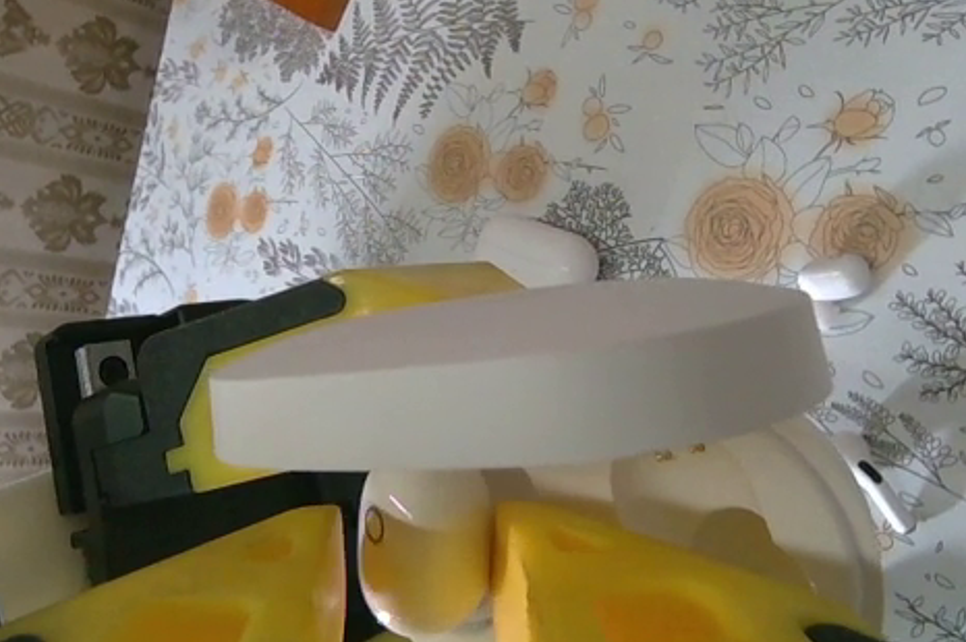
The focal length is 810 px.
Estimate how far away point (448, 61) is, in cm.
41.9
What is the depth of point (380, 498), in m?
0.091
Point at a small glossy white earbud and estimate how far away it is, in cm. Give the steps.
Position in the image: (428, 520)
Opposite edges: (359, 552), (490, 552)
Span in pixels = 490 - 359 = 131 px
True span ≈ 1.5 cm
Distance from the camera = focal length · true span / span in pixels = 810 · 1.5 / 131 = 9.3 cm
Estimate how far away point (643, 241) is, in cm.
32.5
